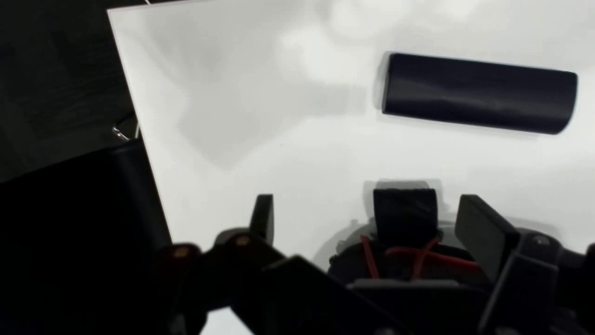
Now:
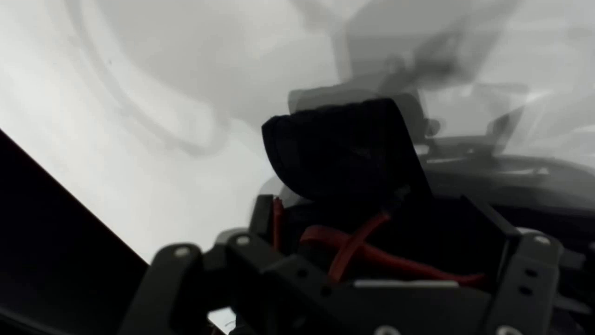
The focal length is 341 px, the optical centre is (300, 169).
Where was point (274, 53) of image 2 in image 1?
[377, 157]
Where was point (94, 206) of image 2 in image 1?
[184, 236]
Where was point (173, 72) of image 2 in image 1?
[317, 156]
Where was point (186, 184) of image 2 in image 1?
[280, 224]
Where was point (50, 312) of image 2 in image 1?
out of view
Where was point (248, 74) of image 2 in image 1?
[359, 164]
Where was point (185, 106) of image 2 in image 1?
[313, 174]
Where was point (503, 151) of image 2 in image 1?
hidden
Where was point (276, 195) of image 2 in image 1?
[341, 237]
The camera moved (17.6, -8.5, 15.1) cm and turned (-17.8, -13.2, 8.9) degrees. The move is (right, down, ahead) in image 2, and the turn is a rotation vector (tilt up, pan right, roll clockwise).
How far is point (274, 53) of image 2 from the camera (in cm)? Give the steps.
Same point in image 1: (377, 157)
Lens distortion: small
With the camera's turn undone = (377, 157) rotated by (17.8, 13.2, -8.9) degrees = (463, 19)
Parallax in x = 463 - 274 = 189 px
Pixels from centre = 463 - 300 = 163 px
Depth = (focal length * move right - pixels from centre * move ahead) / parallax = (341 * 17.6 - 163 * 15.1) / 189 = (6001.6 - 2461.3) / 189 = 3540.3 / 189 = 18.7 cm
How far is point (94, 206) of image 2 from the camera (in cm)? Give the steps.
Same point in image 1: (184, 236)
Lens distortion: small
With the camera's turn undone = (184, 236) rotated by (17.8, 13.2, -8.9) degrees = (271, 139)
Parallax in x = 271 - 94 = 177 px
Pixels from centre = 271 - 300 = -29 px
Depth = (focal length * move right - pixels from centre * move ahead) / parallax = (341 * 17.6 - (-29) * 15.1) / 177 = (6001.6 - (-437.9)) / 177 = 6439.5 / 177 = 36.4 cm
